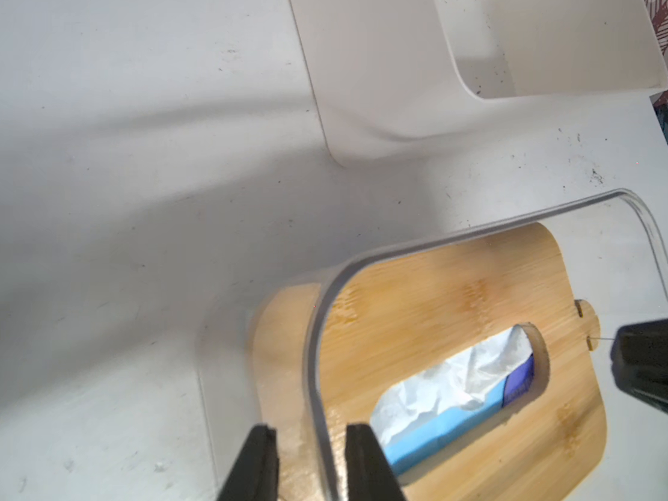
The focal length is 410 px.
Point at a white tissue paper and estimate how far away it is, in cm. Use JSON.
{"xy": [455, 383], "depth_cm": 15.4}
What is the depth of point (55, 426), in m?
0.146
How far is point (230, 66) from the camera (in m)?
0.211
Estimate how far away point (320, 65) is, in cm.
22.3
